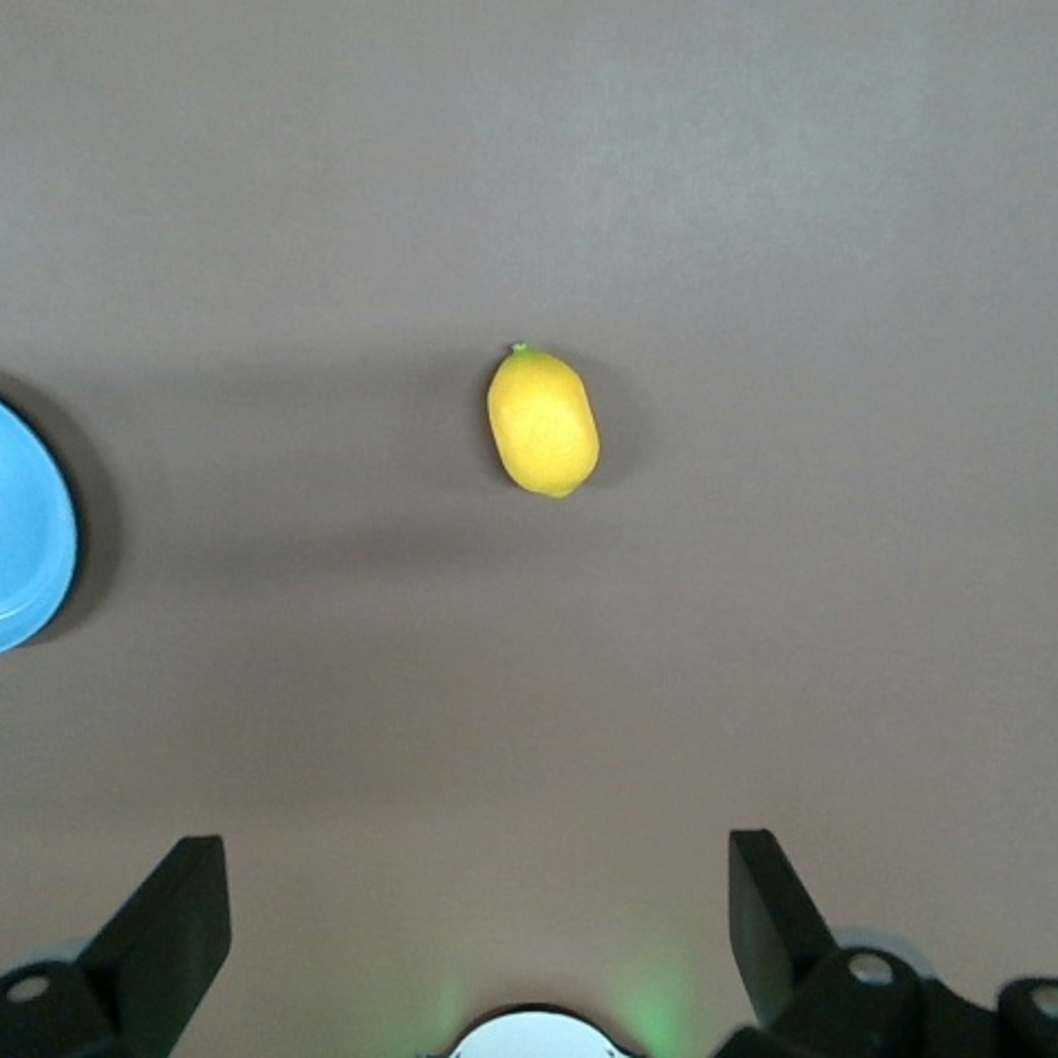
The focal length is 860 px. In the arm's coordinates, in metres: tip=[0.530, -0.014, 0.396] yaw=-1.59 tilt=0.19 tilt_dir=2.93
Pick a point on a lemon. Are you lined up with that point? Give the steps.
Lemon: pixel (538, 406)
Spot straight below the gripper: (532, 462)
Offset right in the picture ≈ 0.003 m
Offset up in the picture ≈ 0.032 m
Picture right, in the arm's axes = (cos(yaw), sin(yaw)) = (cos(-1.59), sin(-1.59)) = (-0.019, -1.000)
Picture up, in the arm's axes = (-sin(yaw), cos(yaw)) = (1.000, -0.019)
Move = offset right · picture right + offset up · picture up = 0.003 · (-0.019, -1.000) + 0.032 · (1.000, -0.019) = (0.032, -0.004) m
New position = tip + move = (0.530, -0.014) + (0.032, -0.004) = (0.562, -0.018) m
Length of the move = √(0.032² + (-0.004)²) = 0.032 m
Lined up (within 0.02 m)? 0.032 ≥ 0.02, so no
